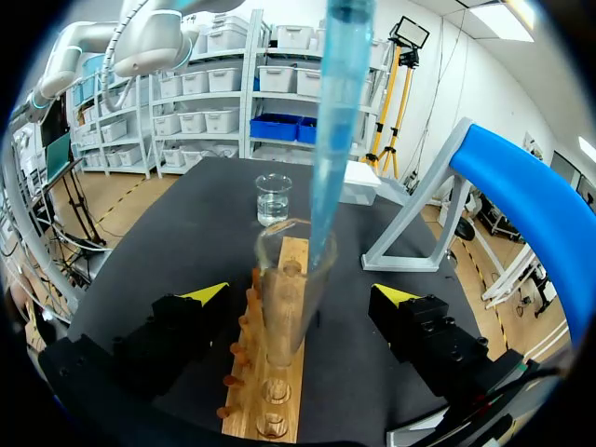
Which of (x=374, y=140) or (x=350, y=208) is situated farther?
(x=374, y=140)

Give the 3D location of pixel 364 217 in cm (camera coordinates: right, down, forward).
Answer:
(14.1, 0.1, 42.9)

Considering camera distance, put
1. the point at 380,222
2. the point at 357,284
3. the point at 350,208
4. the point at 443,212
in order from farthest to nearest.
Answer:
the point at 443,212, the point at 350,208, the point at 380,222, the point at 357,284

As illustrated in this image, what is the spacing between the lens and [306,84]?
1.302 metres

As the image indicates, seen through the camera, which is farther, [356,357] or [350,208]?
[350,208]

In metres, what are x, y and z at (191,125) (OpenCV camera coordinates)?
(-1.109, -0.921, 1.591)

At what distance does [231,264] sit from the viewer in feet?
0.935

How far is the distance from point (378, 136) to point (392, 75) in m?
0.552

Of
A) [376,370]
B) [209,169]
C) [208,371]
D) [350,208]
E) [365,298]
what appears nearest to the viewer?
[208,371]

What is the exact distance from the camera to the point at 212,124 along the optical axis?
5.222 ft

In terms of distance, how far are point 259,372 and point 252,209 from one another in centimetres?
33.4

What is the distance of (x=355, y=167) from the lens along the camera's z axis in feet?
1.622

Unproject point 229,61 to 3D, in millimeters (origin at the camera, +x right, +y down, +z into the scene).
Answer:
(-793, -1701, 1546)

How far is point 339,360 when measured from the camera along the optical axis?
18.5 centimetres

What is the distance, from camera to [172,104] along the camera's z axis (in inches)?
72.05

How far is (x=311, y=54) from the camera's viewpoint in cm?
117.3

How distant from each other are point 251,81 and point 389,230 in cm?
168.5

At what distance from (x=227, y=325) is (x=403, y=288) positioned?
0.272 meters

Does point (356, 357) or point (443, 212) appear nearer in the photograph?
point (356, 357)

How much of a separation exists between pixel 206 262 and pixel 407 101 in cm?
244.5

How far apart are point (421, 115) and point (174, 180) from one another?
3.026 meters

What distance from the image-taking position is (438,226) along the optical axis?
183.8 centimetres

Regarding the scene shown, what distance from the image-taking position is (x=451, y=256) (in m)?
1.439
